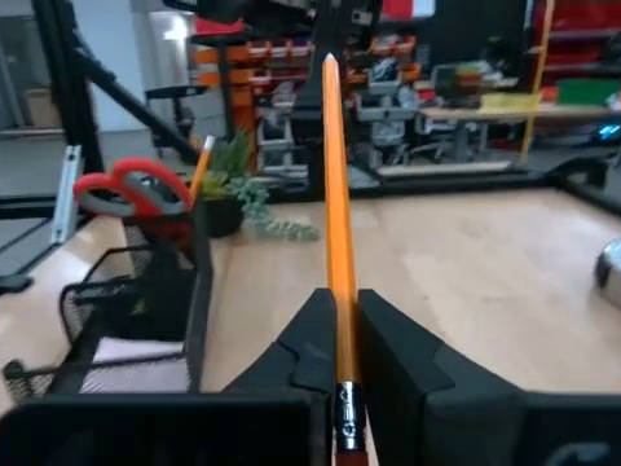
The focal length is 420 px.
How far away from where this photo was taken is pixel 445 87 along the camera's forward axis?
97.55 inches

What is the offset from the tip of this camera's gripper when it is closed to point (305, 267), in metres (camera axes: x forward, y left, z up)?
(0.338, 0.013, -0.018)

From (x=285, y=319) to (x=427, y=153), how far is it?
3735 mm

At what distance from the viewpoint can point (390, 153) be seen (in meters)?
2.19

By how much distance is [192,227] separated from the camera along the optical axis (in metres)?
0.33

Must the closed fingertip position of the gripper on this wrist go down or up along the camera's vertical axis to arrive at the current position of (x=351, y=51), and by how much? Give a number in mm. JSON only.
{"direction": "up", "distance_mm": 187}

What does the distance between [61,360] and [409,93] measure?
6.655 feet

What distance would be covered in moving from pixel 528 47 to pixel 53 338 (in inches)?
183.39

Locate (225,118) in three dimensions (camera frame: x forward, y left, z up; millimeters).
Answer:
(2429, 495, 667)

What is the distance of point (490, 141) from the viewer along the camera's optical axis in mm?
4319

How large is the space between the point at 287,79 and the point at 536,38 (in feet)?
9.97

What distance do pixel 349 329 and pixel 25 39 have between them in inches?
232.22

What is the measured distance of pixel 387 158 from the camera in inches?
86.76

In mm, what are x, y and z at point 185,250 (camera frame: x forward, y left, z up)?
(346, 104, -15)

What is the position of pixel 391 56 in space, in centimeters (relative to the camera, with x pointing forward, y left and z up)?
(201.8, -38.9, 85.1)

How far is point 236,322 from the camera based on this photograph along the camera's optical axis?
1.163 ft

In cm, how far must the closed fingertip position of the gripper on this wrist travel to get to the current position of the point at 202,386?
21.5

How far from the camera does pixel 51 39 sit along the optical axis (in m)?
0.54

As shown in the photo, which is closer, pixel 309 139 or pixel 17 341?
pixel 17 341

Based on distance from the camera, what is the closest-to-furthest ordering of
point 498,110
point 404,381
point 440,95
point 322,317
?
point 404,381, point 322,317, point 498,110, point 440,95

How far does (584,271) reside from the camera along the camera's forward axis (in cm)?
41.4

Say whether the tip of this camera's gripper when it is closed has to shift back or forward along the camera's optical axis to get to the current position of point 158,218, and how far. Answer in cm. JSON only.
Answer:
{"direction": "forward", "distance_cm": 20.3}

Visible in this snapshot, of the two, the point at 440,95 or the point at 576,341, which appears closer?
the point at 576,341

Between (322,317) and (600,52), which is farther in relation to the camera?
(600,52)

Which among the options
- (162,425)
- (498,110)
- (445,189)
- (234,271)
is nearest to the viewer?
(162,425)

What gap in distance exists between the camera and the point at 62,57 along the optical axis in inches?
21.62

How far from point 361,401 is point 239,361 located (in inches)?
9.52
